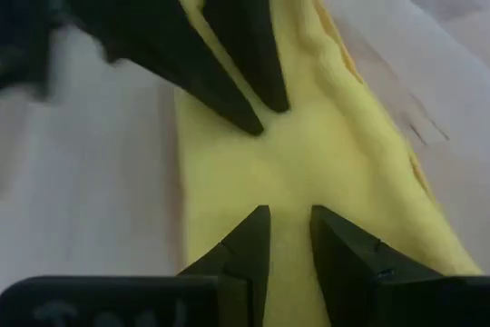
how far is the cloth @ [330, 158] off the gripper centerline, left or right?
Right: 1.9 cm.
5 cm forward along the gripper axis — would that still leave it short of the cloth @ [330, 158]?
1: Yes 2: No
2
